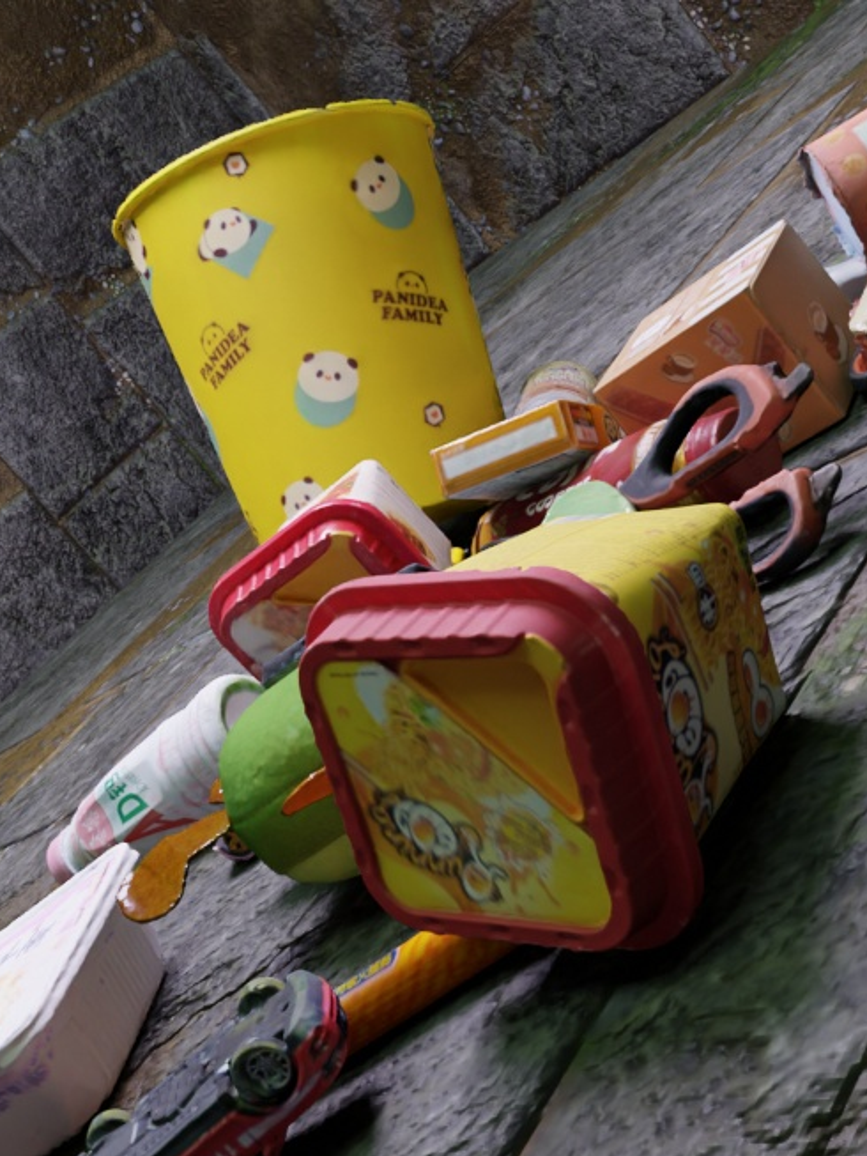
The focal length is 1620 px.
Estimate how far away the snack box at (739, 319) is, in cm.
78.5
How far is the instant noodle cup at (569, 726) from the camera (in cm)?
49.2
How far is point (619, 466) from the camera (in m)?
0.730
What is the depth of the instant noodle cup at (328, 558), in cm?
87.9
